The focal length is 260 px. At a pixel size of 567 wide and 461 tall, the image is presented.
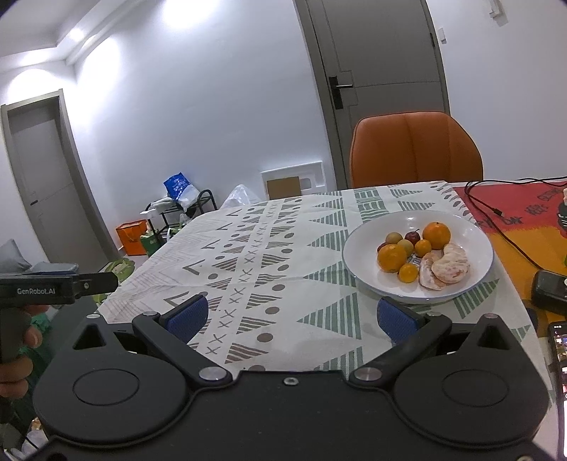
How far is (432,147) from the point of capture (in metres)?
0.78

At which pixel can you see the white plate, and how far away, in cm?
(358, 245), 36.8 cm

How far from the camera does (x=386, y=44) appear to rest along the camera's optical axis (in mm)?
1318

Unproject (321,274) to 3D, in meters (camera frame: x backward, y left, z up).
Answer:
(-0.371, -0.043, -0.058)

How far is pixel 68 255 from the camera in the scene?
75.13 inches

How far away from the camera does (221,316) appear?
0.34 meters

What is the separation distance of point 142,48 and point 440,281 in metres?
2.49

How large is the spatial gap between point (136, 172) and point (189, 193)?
2.293 ft

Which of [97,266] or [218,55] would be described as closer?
[218,55]

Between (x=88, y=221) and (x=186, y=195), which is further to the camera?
(x=88, y=221)

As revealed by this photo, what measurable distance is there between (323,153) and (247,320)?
1626 mm

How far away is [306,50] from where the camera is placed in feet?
4.75

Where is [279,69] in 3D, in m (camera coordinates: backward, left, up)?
(-1.543, 0.084, 1.111)

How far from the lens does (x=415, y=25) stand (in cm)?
119.5

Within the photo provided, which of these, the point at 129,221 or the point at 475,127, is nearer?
the point at 475,127

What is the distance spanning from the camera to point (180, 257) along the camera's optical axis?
0.52 meters

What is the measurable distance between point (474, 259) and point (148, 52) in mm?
2448

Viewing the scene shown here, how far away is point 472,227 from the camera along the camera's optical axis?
0.32 metres
